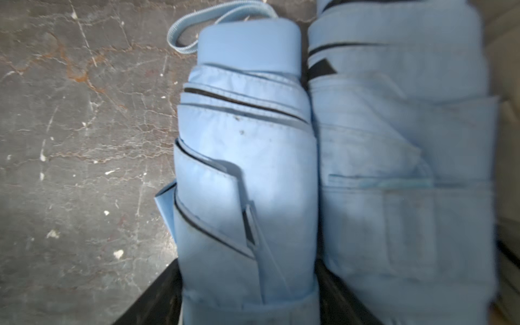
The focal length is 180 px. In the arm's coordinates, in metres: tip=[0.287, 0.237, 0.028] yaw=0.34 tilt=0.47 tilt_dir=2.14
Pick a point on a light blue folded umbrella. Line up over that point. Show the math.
Light blue folded umbrella: at (245, 169)
Where the gripper would land: (262, 250)
Offset right in the image ~ -0.005 m
Offset up in the image ~ 0.048 m
Image right, in the arm's axes = (cos(yaw), sin(yaw)) = (cos(0.34), sin(0.34)) = (0.943, 0.333)
Image up, in the arm's axes = (-sin(yaw), cos(yaw)) = (-0.333, 0.943)
Move = offset right * image right + offset up * image up = -0.005 * (0.943, 0.333) + 0.048 * (-0.333, 0.943) = (-0.021, 0.044) m
Goal = tip + move = (0.287, 0.237) + (-0.021, 0.044) = (0.266, 0.281) m
Distance to move = sqrt((-0.021)**2 + 0.044**2) = 0.049 m
Lined up already (within 0.02 m)? 0.049 >= 0.02, so no
